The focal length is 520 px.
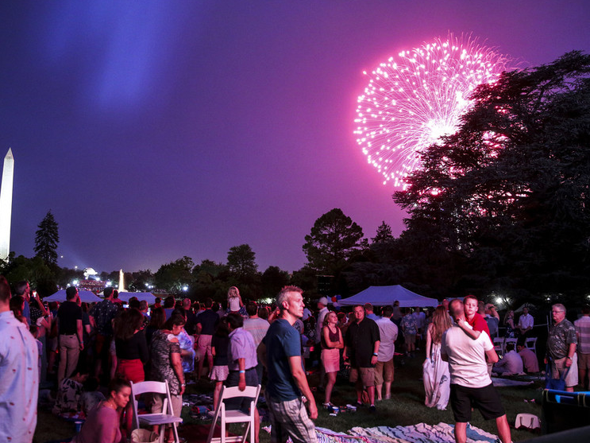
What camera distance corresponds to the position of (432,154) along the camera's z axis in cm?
3878

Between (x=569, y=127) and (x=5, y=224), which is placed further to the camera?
(x=5, y=224)

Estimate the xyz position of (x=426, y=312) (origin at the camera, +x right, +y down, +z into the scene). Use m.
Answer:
(7.00, 4.85, 28.04)

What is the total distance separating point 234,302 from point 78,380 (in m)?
3.47

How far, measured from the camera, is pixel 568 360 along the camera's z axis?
8.71 metres

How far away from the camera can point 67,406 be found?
8.81 metres

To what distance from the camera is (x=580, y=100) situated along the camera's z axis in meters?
33.1

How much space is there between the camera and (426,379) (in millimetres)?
10445

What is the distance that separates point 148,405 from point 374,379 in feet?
15.1

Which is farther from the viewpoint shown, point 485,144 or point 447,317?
point 485,144

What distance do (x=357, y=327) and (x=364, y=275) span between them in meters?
29.4

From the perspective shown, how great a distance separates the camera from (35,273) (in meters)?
69.0

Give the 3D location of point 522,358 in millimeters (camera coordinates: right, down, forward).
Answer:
(6658, 3998, 15388)

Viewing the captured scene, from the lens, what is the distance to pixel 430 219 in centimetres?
3747

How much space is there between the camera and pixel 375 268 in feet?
127

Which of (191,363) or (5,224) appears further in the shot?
(5,224)

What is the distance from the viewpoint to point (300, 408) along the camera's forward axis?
15.3 ft

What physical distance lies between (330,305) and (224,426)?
36.1ft

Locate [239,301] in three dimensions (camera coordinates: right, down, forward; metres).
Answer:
(-1.27, 1.81, 11.86)

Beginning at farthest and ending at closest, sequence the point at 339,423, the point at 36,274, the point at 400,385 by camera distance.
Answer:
the point at 36,274, the point at 400,385, the point at 339,423

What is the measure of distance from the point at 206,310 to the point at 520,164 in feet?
88.2

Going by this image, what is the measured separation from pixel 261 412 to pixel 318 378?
4707 mm

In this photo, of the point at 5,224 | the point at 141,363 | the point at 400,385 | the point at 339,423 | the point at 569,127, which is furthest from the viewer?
the point at 5,224
